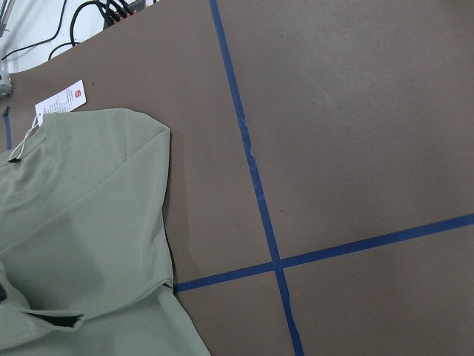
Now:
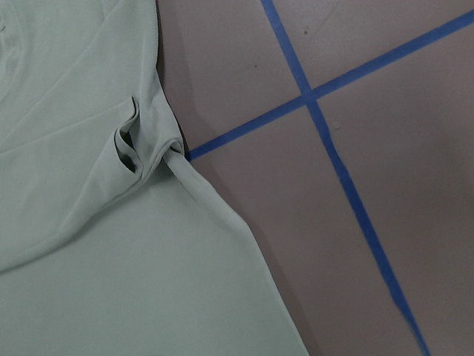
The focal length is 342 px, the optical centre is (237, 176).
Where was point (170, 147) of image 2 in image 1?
[162, 284]
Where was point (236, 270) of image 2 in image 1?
out of view
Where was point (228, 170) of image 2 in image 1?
[206, 309]
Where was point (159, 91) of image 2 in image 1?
[161, 230]
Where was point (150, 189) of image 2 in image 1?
[141, 308]
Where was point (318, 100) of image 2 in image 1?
[284, 269]
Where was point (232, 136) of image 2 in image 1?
[213, 281]
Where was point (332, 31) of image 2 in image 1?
[302, 215]
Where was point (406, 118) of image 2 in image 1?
[350, 303]
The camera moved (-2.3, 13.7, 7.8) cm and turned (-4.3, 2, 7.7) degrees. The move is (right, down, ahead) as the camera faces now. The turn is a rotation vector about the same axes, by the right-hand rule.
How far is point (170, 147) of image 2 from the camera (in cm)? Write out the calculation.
In image 1: (162, 284)
Lens distortion: small
Without the rotation = (162, 284) rotated by (4.3, -2, -7.7) degrees = (164, 267)
Shift in y = 267 - 147 = 120 px
Pixels from centre = 267 - 176 = 91 px
Depth = (focal length × move down - pixels from centre × move ahead) / shift = (342 × 13.7 - 91 × 7.8) / 120 = (4685.4 - 709.8) / 120 = 3975.6 / 120 = 33.1 cm
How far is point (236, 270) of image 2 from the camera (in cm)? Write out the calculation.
In image 1: out of view, so can't triangulate
Depth ≈ 32.9 cm
